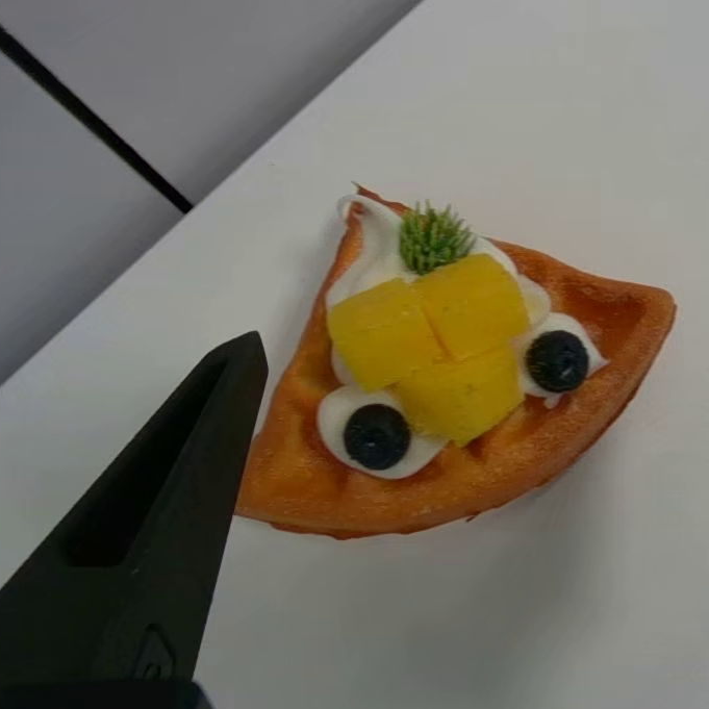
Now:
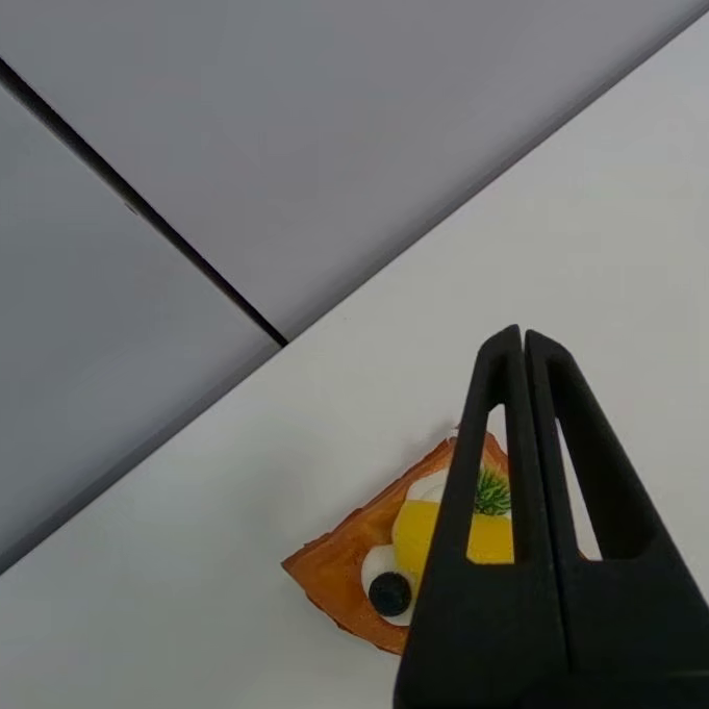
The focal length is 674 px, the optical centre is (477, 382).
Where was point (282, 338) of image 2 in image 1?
[184, 202]
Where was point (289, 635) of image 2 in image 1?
[226, 613]
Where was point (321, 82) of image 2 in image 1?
out of view
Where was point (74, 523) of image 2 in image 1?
out of view
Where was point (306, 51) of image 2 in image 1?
out of view
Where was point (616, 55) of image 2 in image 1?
out of view
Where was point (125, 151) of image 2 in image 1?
out of view
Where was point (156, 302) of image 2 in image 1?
out of view
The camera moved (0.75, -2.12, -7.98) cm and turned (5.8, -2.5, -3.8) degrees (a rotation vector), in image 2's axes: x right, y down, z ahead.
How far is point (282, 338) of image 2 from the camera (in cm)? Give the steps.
Same point in image 1: (184, 202)
Lens distortion: small
Without the rotation = (184, 202) rotated by (-5.8, 2.5, 3.8) degrees = (234, 259)
Parallax in y = 259 − 338 = -79 px
Pixels from centre = 259 − 382 = -123 px
Depth = (focal length × move down − pixels from centre × move ahead) ÷ parallax = (674 × (-2.12) − (-123) × (-7.98)) ÷ (-79) = (-1428.88 − 981.54) ÷ (-79) = -2410.42 ÷ (-79) = 30.5 cm
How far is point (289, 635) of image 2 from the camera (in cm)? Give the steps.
Same point in image 1: (226, 613)
Lens distortion: small
Without the rotation = (226, 613) rotated by (-5.8, 2.5, 3.8) degrees = (233, 671)
Parallax in x = 233 − 289 = -56 px
Pixels from centre = 233 − 477 = -244 px
Depth = (focal length × move right − pixels from centre × move ahead) ÷ parallax = (674 × 0.75 − (-244) × (-7.98)) ÷ (-56) = (505.5 − 1947.12) ÷ (-56) = -1441.62 ÷ (-56) = 25.7 cm
